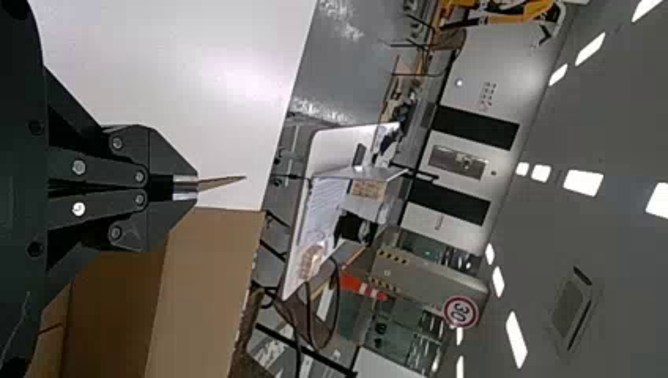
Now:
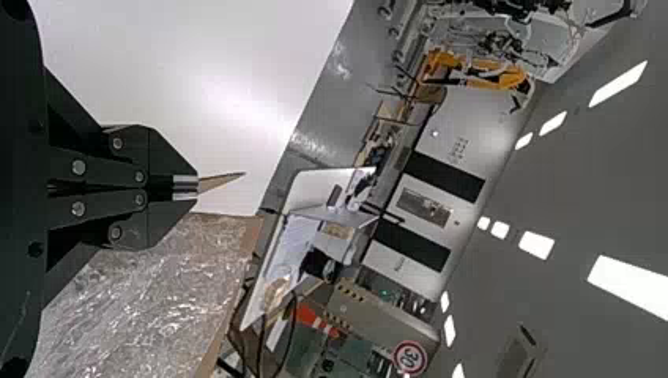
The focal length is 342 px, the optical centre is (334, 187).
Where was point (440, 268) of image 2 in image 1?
[481, 221]
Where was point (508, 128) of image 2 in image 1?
[539, 62]
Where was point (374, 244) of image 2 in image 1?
[410, 206]
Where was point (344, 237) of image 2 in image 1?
[375, 197]
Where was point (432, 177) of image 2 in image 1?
[462, 129]
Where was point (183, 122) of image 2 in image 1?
[162, 69]
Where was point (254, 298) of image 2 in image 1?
[291, 267]
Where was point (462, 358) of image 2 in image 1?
[514, 307]
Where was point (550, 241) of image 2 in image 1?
[598, 176]
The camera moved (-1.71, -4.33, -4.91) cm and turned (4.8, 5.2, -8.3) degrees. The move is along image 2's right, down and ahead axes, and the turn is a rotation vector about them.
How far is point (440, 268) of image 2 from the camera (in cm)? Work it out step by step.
In image 1: (481, 221)
Lens distortion: small
With the camera's turn undone = (481, 221) rotated by (-4.8, -5.2, 8.3) degrees = (439, 267)
Disparity in x = 439 - 440 = -1 px, too small to triangulate
Depth by eye ≈ 1034.7 cm
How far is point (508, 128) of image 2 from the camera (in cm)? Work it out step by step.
In image 1: (539, 62)
Lens distortion: small
With the camera's turn undone = (539, 62) rotated by (-4.8, -5.2, 8.3) degrees = (507, 125)
Disparity in y = 125 - 128 = -3 px, too small to triangulate
Depth by eye ≈ 972.5 cm
